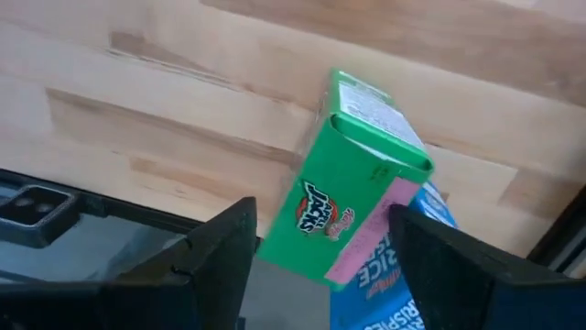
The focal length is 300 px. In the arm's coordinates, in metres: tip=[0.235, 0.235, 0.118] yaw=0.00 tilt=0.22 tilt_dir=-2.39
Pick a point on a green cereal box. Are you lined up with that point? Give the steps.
Green cereal box: at (367, 166)
Where the gripper would land: (326, 210)
Gap right in the image ~ 0.013 m
Gap up in the image ~ 0.019 m
Image right, in the arm's axes = (cos(yaw), sin(yaw)) = (cos(0.00), sin(0.00)) = (1.000, 0.000)
Image up, in the arm's axes = (-sin(yaw), cos(yaw)) = (0.000, 1.000)
Move = gap right * image right + gap up * image up = 0.013 * (1.000, 0.000) + 0.019 * (0.000, 1.000) = (0.013, 0.019) m
Goal = tip + move = (0.235, 0.235) + (0.013, 0.019) = (0.248, 0.254) m
Length of the move = sqrt(0.013**2 + 0.019**2) = 0.023 m
Lined up (within 0.02 m)? 0.023 >= 0.02, so no
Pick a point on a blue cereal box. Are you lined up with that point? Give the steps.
Blue cereal box: at (373, 305)
Where the gripper would land: (326, 210)
Gap right in the image ~ 0.025 m
Gap up in the image ~ -0.059 m
Image right, in the arm's axes = (cos(yaw), sin(yaw)) = (cos(0.00), sin(0.00)) = (1.000, 0.000)
Image up, in the arm's axes = (-sin(yaw), cos(yaw)) = (0.000, 1.000)
Move = gap right * image right + gap up * image up = 0.025 * (1.000, 0.000) + (-0.059) * (0.000, 1.000) = (0.025, -0.059) m
Goal = tip + move = (0.235, 0.235) + (0.025, -0.059) = (0.260, 0.176) m
Length of the move = sqrt(0.025**2 + (-0.059)**2) = 0.064 m
Lined up (within 0.02 m)? 0.064 >= 0.02, so no
